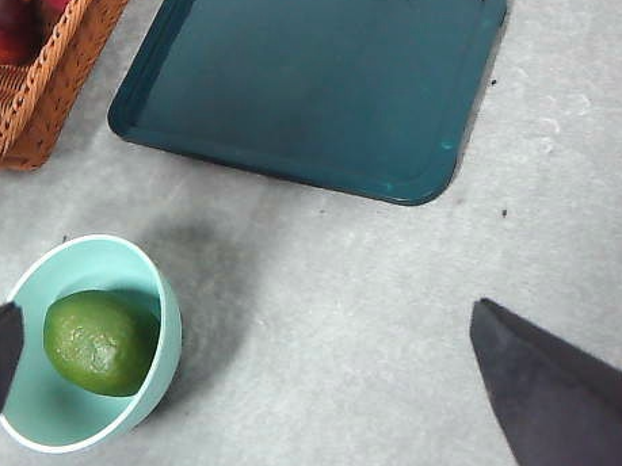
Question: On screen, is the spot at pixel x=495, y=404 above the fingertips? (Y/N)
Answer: N

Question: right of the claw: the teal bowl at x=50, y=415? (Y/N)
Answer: N

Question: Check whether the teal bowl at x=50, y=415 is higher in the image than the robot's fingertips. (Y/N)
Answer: N

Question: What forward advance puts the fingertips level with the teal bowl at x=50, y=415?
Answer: approximately 17.6 cm

